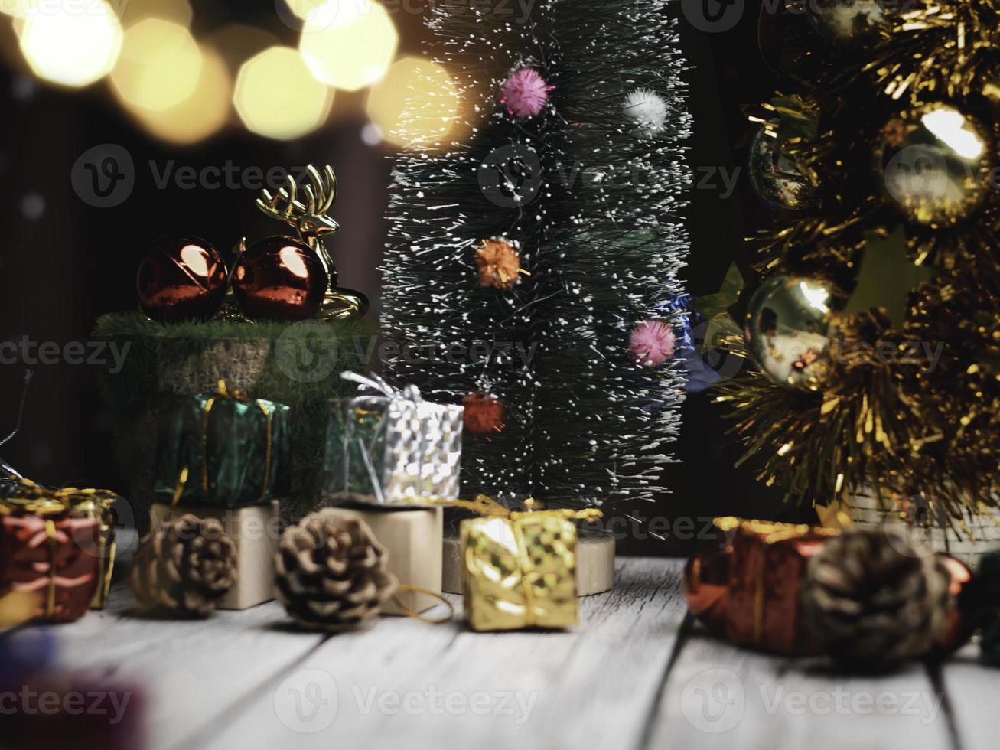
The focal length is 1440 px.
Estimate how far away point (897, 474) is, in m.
0.33
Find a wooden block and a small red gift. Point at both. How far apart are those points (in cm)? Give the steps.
Wooden block: at (585, 563), depth ≈ 37.6 cm
Small red gift: at (756, 585), depth ≈ 31.3 cm
Difference in the image plane ≈ 3.3 cm
Depth difference = 37.6 − 31.3 = 6.3 cm
Distance = √(difference in the image plane² + depth difference²) = √(3.3² + 6.3²) = 7.1 cm
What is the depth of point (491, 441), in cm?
38.4
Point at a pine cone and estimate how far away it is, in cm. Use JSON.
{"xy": [876, 599], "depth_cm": 28.9}
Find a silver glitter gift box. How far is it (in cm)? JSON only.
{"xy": [392, 447], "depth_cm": 34.3}
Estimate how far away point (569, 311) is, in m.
0.38
